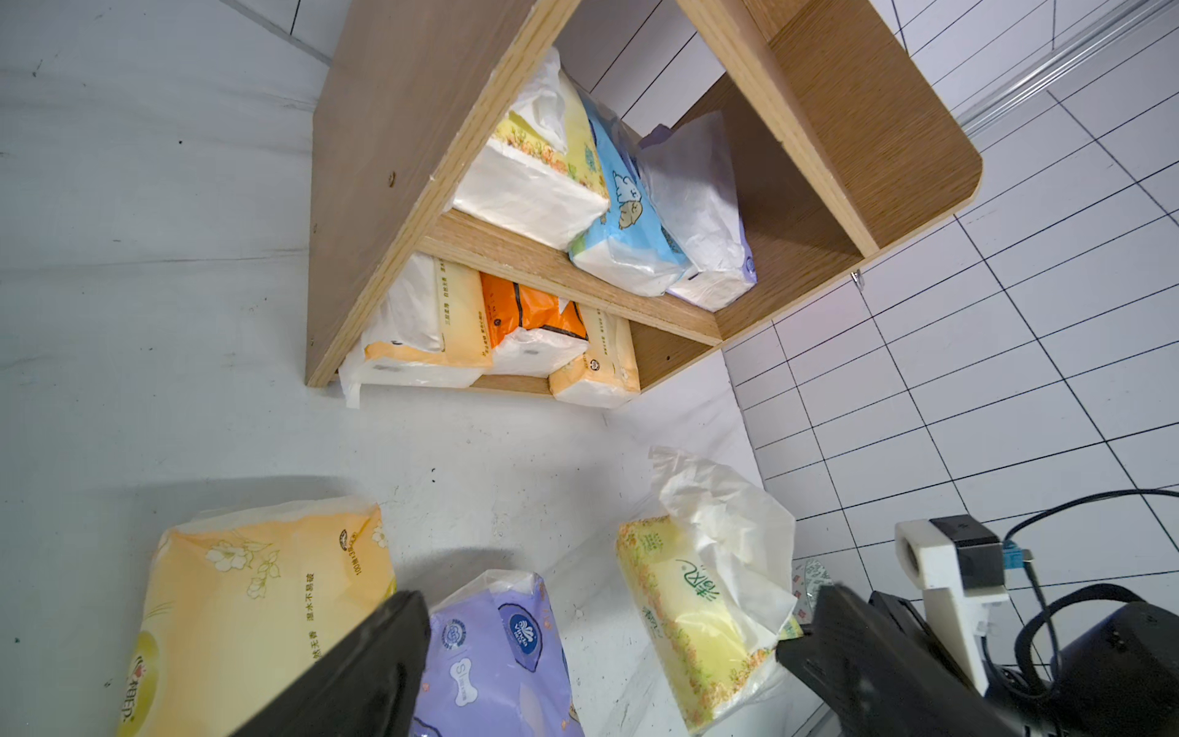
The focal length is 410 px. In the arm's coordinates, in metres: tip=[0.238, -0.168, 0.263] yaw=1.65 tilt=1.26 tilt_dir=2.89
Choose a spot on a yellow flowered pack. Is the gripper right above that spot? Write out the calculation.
Yellow flowered pack: pixel (264, 581)
Going straight down, the gripper lands at: (292, 665)
Offset right in the picture ≈ -0.036 m
Offset up in the picture ≈ 0.028 m
Picture right, in the arm's axes = (cos(yaw), sin(yaw)) = (cos(1.65), sin(1.65)) = (-0.079, 0.997)
Picture up, in the arm's axes = (-sin(yaw), cos(yaw)) = (-0.997, -0.079)
Move = offset right · picture right + offset up · picture up = -0.036 · (-0.079, 0.997) + 0.028 · (-0.997, -0.079) = (-0.025, -0.038) m
Goal = tip + move = (0.238, -0.168) + (-0.025, -0.038) = (0.213, -0.206) m
Length of the move = √((-0.025)² + (-0.038)²) = 0.045 m
Lined up (within 0.02 m)? 0.045 ≥ 0.02, so no
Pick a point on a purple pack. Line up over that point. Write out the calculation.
Purple pack: pixel (497, 689)
Going straight down, the gripper lands at: (292, 665)
Offset right in the picture ≈ 0.100 m
Offset up in the picture ≈ -0.010 m
Picture right, in the arm's axes = (cos(yaw), sin(yaw)) = (cos(1.65), sin(1.65)) = (-0.079, 0.997)
Picture up, in the arm's axes = (-sin(yaw), cos(yaw)) = (-0.997, -0.079)
Move = offset right · picture right + offset up · picture up = 0.100 · (-0.079, 0.997) + (-0.010) · (-0.997, -0.079) = (0.002, 0.100) m
Goal = tip + move = (0.238, -0.168) + (0.002, 0.100) = (0.240, -0.068) m
Length of the move = √(0.002² + 0.100²) = 0.100 m
Lined up already (within 0.02 m)? 0.100 ≥ 0.02, so no
